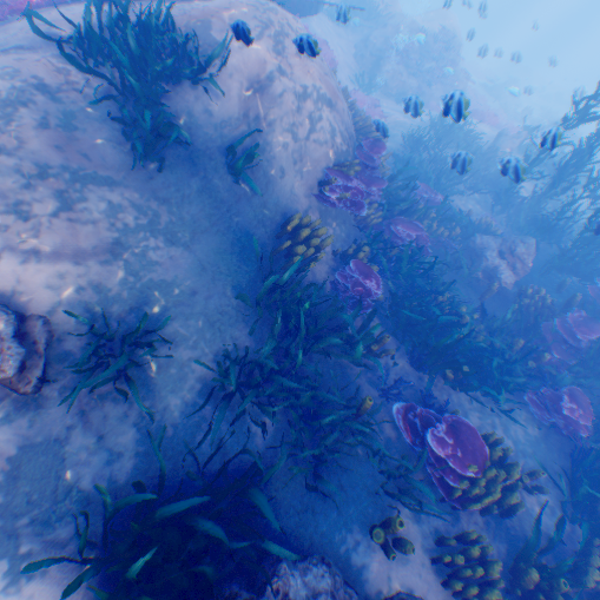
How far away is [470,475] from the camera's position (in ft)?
20.4

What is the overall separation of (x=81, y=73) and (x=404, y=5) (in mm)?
76970

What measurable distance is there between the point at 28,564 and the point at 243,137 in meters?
7.27

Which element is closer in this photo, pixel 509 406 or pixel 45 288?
pixel 45 288

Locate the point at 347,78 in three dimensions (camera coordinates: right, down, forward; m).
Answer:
(2.50, -11.83, 19.32)

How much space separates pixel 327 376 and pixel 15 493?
466 centimetres

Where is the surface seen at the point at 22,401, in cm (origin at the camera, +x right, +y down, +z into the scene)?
(-350, 126, 481)

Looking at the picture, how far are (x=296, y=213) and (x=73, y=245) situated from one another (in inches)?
157

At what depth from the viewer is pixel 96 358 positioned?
5338 millimetres

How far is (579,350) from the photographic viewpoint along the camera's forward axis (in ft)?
32.3

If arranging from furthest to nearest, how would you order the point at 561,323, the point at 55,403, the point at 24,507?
the point at 561,323
the point at 55,403
the point at 24,507

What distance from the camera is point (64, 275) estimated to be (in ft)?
17.2

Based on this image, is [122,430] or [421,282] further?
[421,282]

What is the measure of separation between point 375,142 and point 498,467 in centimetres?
776

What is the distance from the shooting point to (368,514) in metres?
5.84

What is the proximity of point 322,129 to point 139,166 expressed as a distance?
165 inches

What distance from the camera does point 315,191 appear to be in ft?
28.0

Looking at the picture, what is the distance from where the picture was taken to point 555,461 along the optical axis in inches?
313

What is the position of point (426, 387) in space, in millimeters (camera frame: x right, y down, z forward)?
(2506, 1700, 7686)

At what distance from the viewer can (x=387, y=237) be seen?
395 inches

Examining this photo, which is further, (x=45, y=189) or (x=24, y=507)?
(x=45, y=189)

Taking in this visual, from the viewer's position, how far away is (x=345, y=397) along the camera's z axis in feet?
22.6

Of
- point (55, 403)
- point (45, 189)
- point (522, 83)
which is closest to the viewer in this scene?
point (55, 403)
